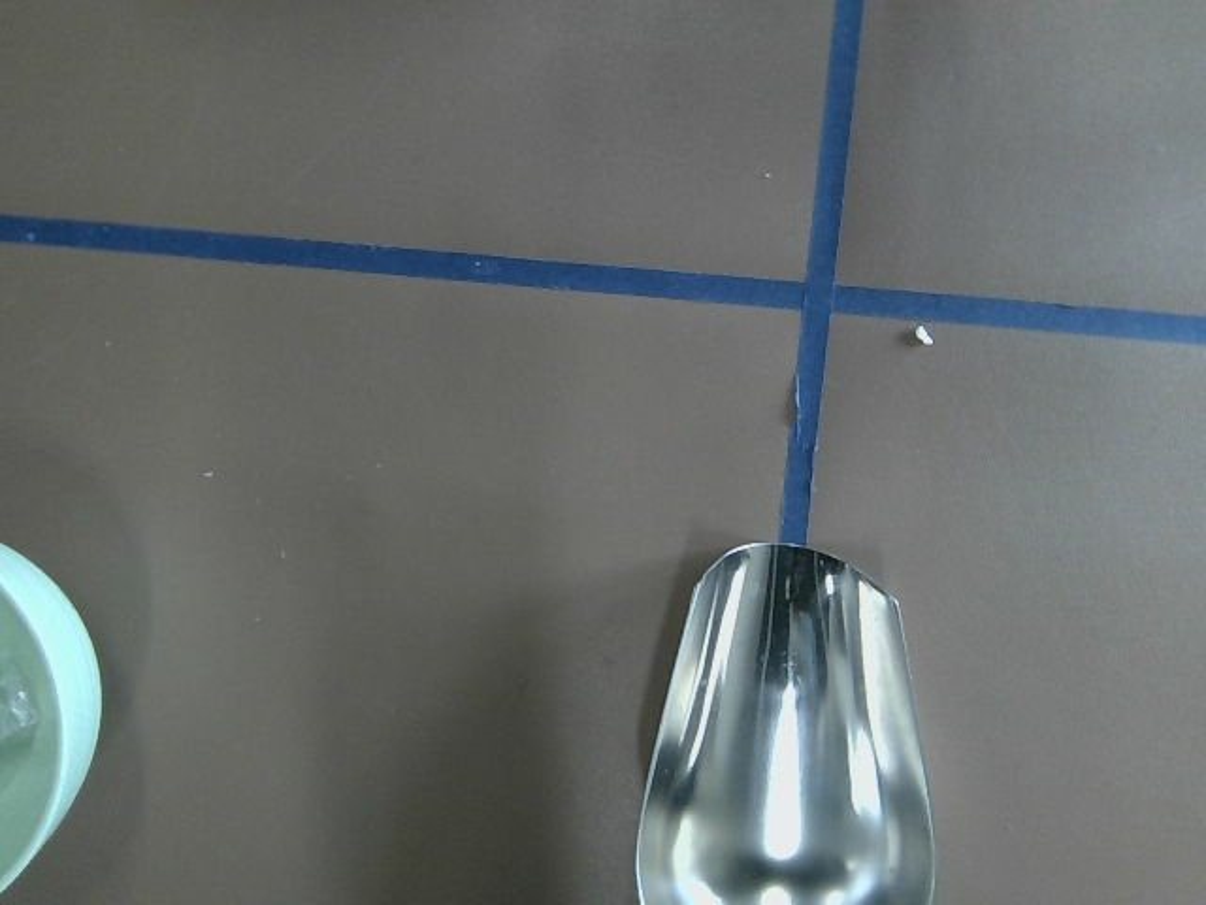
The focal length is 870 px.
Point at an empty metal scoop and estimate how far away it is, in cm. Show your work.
Location: (790, 753)
Endpoints: (660, 724), (916, 724)
Size in pixels = 916 - 660 = 256 px
Physical size ≈ 9.0 cm
Distance from the camera = focal length × physical size / size in pixels = 870 × 9.0 / 256 = 30.6 cm
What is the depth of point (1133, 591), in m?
0.317
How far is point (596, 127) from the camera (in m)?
0.315
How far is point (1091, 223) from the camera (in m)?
0.313
